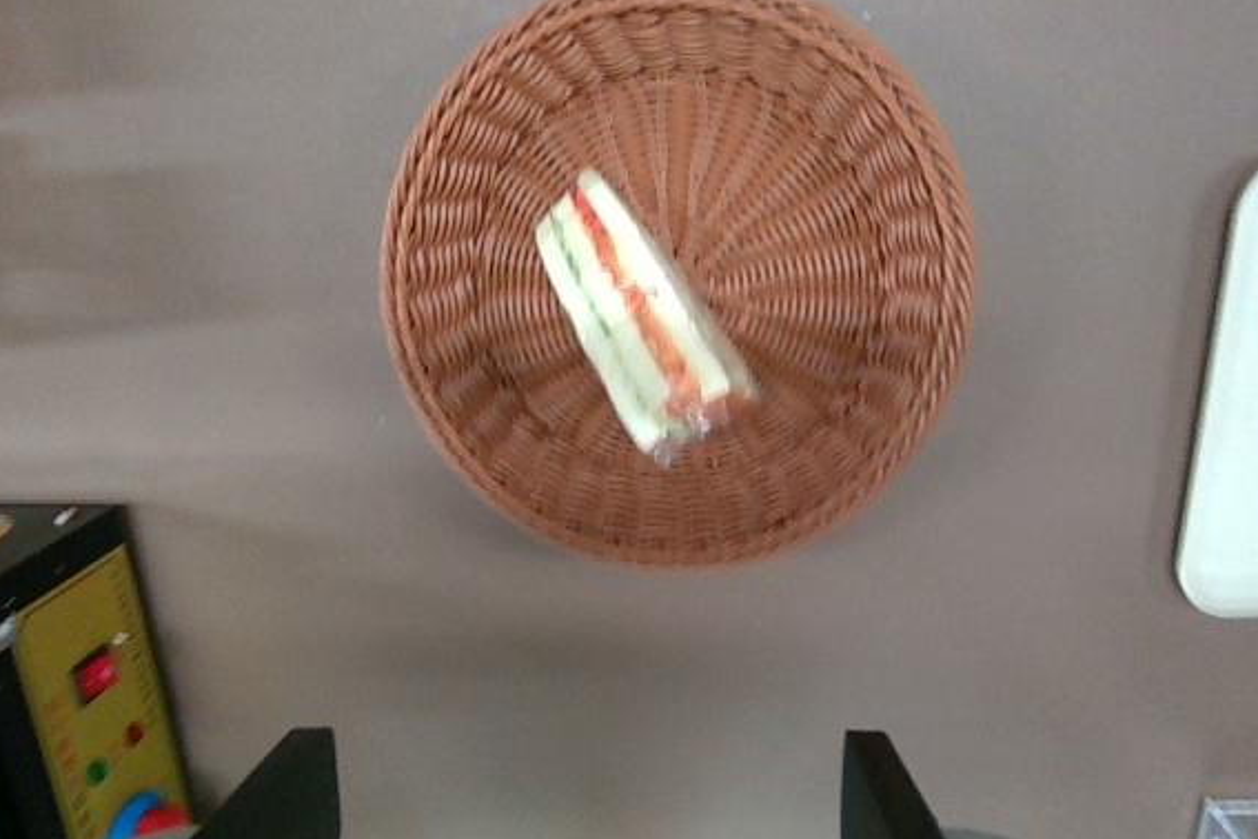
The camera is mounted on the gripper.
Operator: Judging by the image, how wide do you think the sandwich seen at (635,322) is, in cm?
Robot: Maybe 5.7 cm.
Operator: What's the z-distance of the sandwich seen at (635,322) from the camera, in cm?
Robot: Around 38.7 cm.
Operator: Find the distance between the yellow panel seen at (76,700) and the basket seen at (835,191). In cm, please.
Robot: ~50.5 cm
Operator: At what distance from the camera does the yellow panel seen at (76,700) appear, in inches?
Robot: Roughly 19.1 in.
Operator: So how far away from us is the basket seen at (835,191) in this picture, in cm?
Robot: The basket seen at (835,191) sits about 44.3 cm away.
